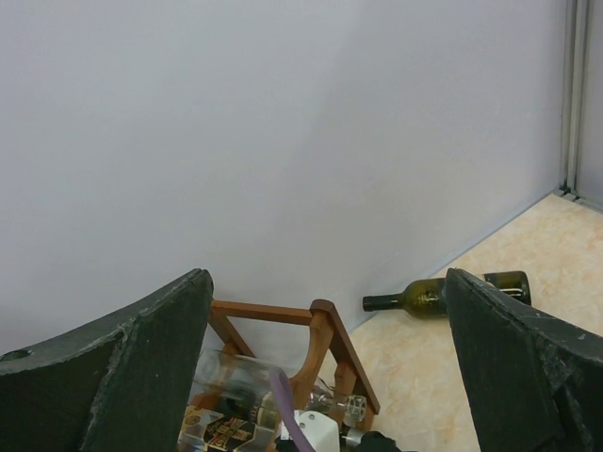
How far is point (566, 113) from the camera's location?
31.90 inches

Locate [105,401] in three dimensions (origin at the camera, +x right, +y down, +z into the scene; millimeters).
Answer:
(-38, 35, 82)

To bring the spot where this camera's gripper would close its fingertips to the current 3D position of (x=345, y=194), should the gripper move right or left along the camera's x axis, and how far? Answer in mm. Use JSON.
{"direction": "right", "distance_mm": 64}

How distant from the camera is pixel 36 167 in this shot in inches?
18.93

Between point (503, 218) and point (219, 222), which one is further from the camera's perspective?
point (503, 218)

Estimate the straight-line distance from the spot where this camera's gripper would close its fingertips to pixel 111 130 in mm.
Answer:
441

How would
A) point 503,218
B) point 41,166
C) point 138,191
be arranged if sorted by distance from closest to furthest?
point 41,166 → point 138,191 → point 503,218

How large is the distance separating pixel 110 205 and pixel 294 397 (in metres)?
0.329

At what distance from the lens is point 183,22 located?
0.480 metres

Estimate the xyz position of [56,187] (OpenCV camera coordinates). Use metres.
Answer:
(-0.290, -0.045, 0.498)

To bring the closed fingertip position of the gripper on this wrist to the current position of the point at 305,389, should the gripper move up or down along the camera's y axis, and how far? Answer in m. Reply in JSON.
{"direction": "down", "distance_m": 0.161}

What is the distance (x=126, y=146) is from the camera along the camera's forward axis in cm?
51.1

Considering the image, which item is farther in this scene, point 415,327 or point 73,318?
point 415,327

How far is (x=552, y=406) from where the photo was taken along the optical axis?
0.076 m

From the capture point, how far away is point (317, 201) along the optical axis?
0.658 m

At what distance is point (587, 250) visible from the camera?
0.741 metres

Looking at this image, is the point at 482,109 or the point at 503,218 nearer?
the point at 482,109

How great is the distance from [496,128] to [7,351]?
859 mm

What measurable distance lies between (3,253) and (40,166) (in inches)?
4.67

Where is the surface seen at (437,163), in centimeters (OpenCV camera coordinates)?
(25.0, -11.5, 73.1)

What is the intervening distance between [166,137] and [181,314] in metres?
0.446

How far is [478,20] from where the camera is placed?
640 millimetres

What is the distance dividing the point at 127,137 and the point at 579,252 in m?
0.799

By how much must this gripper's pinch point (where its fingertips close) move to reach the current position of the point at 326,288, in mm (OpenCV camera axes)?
(37, 95, 594)

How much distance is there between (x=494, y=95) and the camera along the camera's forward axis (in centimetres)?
71.9

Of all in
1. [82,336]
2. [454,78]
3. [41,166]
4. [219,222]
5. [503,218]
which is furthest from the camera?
[503,218]

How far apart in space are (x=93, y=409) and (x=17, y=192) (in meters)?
0.501
